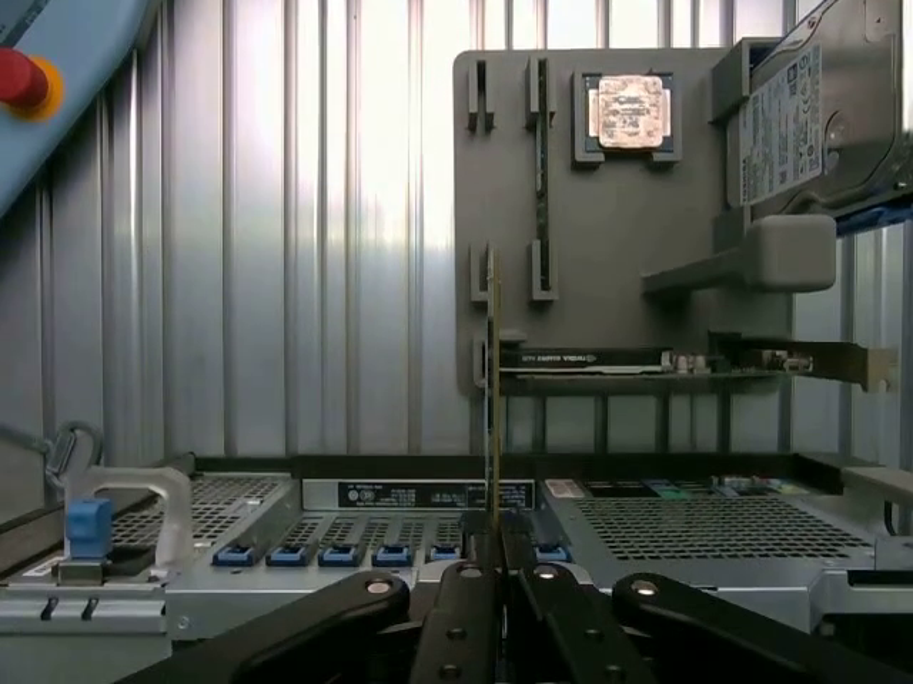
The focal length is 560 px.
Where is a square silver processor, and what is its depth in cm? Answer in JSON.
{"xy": [632, 100], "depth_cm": 33.5}
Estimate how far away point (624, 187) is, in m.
0.35
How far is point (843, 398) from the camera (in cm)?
35.8
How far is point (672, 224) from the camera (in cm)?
34.8
